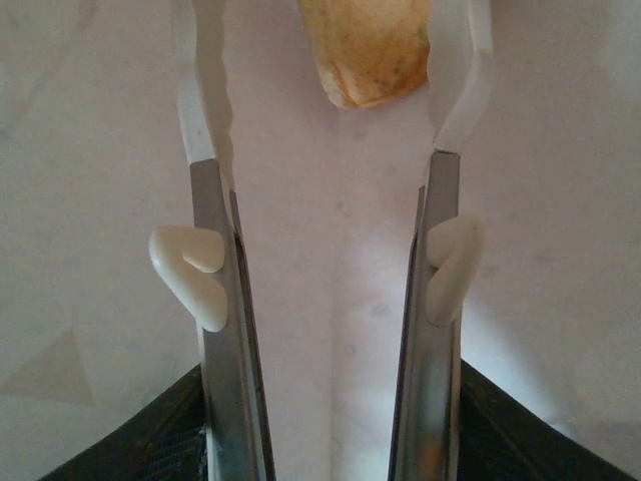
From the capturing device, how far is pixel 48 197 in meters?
0.272

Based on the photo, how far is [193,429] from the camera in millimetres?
78

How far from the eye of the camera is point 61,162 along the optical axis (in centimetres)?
27.3

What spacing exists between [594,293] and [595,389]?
3.5cm

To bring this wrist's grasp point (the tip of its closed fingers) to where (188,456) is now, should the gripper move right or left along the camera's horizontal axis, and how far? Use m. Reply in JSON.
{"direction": "left", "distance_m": 0.029}

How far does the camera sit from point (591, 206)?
0.144 meters

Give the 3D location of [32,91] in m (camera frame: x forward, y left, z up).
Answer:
(0.282, 0.212, 0.111)

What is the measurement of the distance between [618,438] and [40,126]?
37.4 centimetres

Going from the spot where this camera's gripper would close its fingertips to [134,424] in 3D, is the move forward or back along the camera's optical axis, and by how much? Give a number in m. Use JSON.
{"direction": "back", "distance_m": 0.031}

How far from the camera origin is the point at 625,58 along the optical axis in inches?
5.39

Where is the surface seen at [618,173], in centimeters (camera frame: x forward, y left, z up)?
(13.8, -10.6, 2.5)

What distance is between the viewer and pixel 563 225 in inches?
5.95

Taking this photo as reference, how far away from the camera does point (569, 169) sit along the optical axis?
0.491ft

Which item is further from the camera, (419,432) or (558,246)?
(558,246)

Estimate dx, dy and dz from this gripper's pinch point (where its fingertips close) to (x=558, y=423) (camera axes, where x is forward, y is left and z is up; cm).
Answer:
(5.5, -9.1, -3.8)

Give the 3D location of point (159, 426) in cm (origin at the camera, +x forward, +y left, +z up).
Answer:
(6.6, 2.8, -3.1)

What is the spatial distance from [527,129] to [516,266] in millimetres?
57

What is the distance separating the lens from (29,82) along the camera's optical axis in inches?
11.11

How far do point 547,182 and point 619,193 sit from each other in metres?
0.024

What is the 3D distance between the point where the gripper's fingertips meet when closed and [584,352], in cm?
10.9

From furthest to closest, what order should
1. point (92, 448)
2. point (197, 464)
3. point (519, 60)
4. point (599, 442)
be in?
point (519, 60)
point (599, 442)
point (197, 464)
point (92, 448)

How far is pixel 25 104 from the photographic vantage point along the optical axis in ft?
0.927

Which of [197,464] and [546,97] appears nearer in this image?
[197,464]

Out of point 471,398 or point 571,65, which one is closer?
point 471,398

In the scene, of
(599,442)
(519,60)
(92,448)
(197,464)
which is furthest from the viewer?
(519,60)

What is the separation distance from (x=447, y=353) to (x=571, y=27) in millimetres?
147
